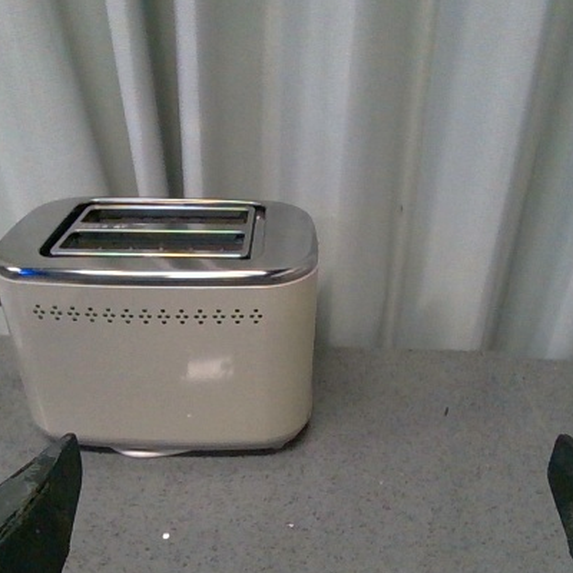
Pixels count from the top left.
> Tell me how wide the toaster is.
23.5 centimeters.
